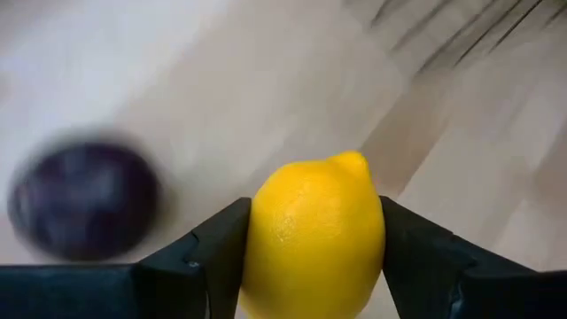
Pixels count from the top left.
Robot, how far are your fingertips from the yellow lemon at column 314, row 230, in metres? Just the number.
0.029
